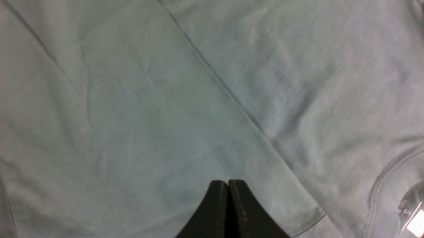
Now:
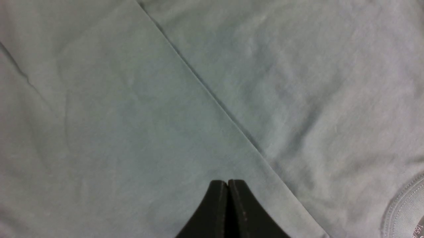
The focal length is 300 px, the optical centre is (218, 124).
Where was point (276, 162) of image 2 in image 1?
[275, 140]
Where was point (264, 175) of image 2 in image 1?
[264, 151]
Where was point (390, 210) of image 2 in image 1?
[377, 185]
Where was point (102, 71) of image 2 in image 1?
[120, 56]
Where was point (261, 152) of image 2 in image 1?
[262, 131]
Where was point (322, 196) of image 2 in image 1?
[315, 171]
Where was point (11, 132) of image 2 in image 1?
[37, 109]
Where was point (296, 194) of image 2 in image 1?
[292, 169]
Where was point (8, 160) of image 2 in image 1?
[35, 134]
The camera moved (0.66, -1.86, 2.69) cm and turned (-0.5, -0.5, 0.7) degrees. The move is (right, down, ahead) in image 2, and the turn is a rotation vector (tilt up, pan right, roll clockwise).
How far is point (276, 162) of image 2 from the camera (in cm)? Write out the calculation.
Match in image 1: (275, 140)
Lens distortion: small
Without the rotation = (275, 140) rotated by (0.5, 0.5, -0.7) degrees = (278, 137)
Shift in y = 137 − 162 = -25 px
Pixels from centre = 137 − 124 = 13 px
Depth = (focal length × move down − pixels from centre × move ahead) / shift = (300 × (-1.86) − 13 × 2.69) / (-25) = (-558 − 34.97) / (-25) = -592.97 / (-25) = 23.7 cm
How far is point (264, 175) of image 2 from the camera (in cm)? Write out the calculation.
Match in image 1: (264, 151)
Lens distortion: small
Without the rotation = (264, 151) rotated by (0.5, 0.5, -0.7) degrees = (267, 148)
Shift in y = 148 − 175 = -27 px
Pixels from centre = 148 − 124 = 24 px
Depth = (focal length × move down − pixels from centre × move ahead) / shift = (300 × (-1.86) − 24 × 2.69) / (-27) = (-558 − 64.56) / (-27) = -622.56 / (-27) = 23.1 cm
